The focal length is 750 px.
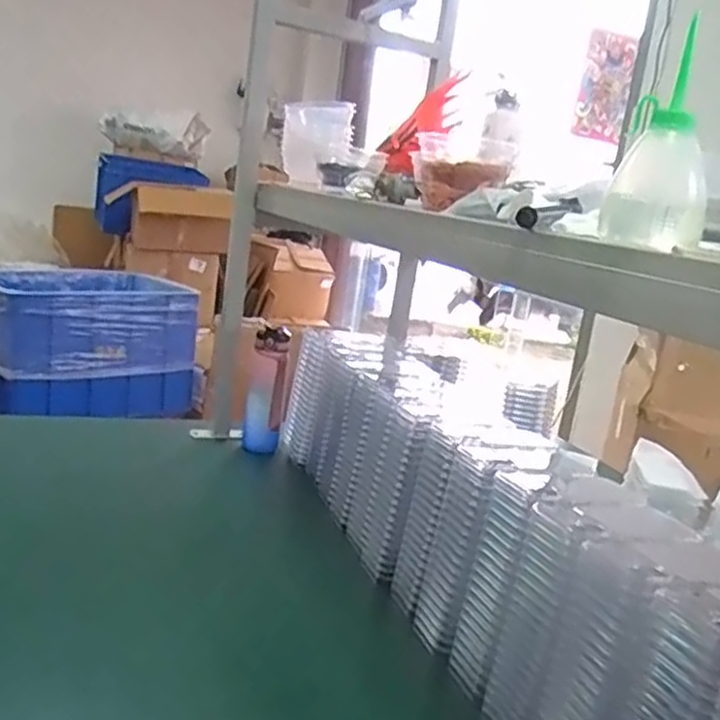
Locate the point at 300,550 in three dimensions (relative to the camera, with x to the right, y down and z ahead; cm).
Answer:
(-8.3, 26.7, 105.3)

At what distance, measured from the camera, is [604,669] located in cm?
61.3

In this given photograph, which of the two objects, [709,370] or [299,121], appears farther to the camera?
[709,370]

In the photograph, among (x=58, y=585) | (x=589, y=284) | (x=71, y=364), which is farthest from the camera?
(x=71, y=364)

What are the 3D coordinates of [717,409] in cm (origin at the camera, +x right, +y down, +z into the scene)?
(78.0, 10.9, 164.2)

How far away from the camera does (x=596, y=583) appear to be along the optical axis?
0.626 meters

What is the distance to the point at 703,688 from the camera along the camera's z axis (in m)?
0.511

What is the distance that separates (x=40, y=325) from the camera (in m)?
2.168

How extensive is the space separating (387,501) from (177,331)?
1.532 m

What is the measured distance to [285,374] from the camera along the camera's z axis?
1.290 m

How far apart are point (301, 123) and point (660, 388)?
1.008 m

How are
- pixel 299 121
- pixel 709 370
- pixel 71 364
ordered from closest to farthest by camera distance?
1. pixel 299 121
2. pixel 709 370
3. pixel 71 364

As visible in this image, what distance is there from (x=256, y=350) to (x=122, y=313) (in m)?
1.130

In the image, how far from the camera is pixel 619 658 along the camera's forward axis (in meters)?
0.597

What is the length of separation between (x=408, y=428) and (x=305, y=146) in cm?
53.0

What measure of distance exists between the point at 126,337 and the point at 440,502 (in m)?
1.657

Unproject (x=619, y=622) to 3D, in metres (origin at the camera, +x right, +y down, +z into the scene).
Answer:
(0.207, 0.210, 0.601)

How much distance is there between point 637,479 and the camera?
1278mm

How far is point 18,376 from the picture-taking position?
213.5cm

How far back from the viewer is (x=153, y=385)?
236.7 centimetres

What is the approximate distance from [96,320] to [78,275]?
54.0 centimetres

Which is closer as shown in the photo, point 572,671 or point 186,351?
point 572,671

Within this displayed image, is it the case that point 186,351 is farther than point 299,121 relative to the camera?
Yes
